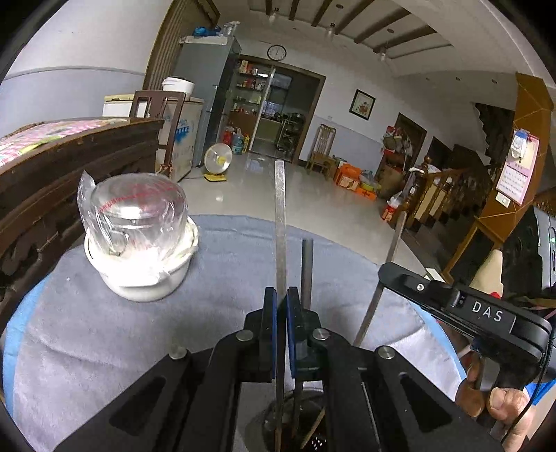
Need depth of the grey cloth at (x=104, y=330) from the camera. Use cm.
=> Roughly 20.1 cm.
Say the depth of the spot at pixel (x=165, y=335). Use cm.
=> Roughly 24.1 cm.
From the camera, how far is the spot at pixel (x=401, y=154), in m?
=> Roughly 4.213 m.
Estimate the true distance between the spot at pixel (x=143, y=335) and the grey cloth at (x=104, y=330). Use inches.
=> Roughly 2.4 in.
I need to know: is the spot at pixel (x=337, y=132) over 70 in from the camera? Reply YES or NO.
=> YES.
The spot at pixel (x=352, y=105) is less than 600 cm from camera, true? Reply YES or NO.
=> YES.
